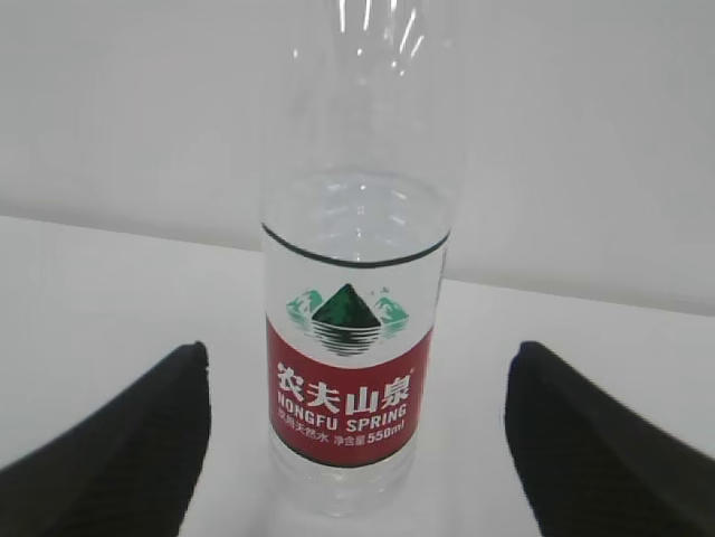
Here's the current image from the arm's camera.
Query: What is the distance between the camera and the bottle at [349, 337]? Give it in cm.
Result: Around 17.0 cm.
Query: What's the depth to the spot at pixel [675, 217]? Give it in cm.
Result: Roughly 33.4 cm.
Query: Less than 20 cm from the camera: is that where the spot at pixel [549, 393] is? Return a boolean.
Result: True
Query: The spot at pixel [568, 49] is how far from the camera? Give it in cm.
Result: Looks like 29.8 cm.
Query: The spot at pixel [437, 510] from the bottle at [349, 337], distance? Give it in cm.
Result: That's roughly 10.3 cm.
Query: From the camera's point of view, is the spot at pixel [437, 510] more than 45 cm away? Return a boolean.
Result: False
